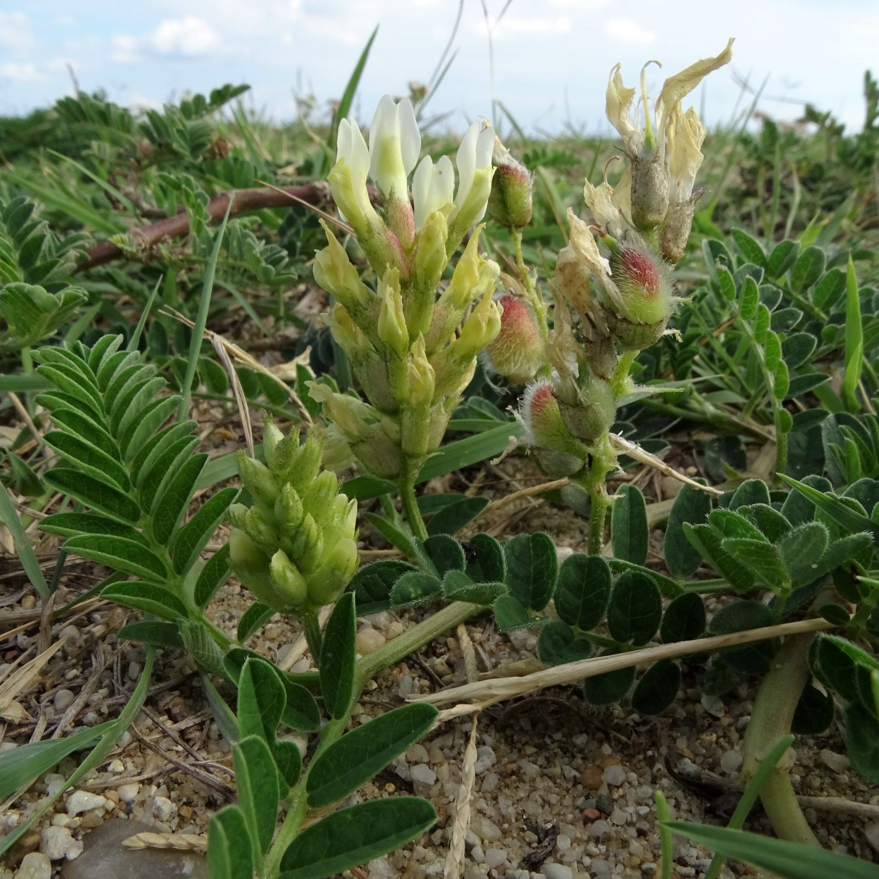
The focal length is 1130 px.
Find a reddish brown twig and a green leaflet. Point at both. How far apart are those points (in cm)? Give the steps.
Reddish brown twig: at (215, 214), depth: about 24.4 cm
Green leaflet: at (366, 752), depth: about 12.8 cm
Difference in the image plane: about 9.6 cm
Depth difference = 24.4 - 12.8 = 11.6 cm
Distance = sqrt(difference in the image plane^2 + depth difference^2) = sqrt(9.6^2 + 11.6^2) = 15.1 cm
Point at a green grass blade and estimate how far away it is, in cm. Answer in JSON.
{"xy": [81, 766], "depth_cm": 14.0}
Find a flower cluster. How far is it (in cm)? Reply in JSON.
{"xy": [617, 277], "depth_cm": 13.5}
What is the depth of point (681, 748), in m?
0.151
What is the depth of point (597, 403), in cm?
13.9
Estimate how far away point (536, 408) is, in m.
0.148
